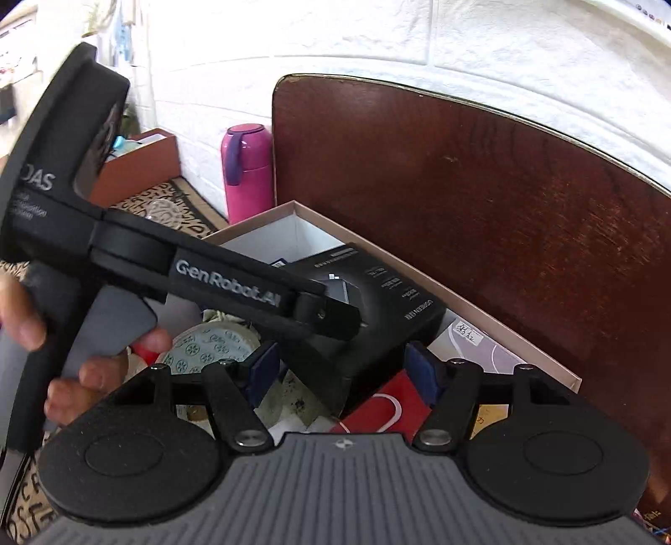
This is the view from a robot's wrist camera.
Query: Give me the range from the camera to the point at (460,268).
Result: Approximately 0.211 metres.
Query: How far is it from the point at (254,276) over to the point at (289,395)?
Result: Approximately 0.139 metres.
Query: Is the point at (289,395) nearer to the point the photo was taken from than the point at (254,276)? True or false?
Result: False.
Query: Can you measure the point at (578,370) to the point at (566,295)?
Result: Approximately 0.057 metres.
